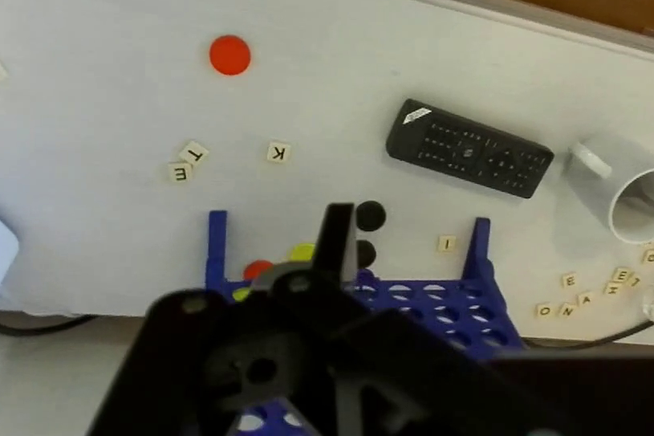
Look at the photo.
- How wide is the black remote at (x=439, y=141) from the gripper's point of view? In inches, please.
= 2.2
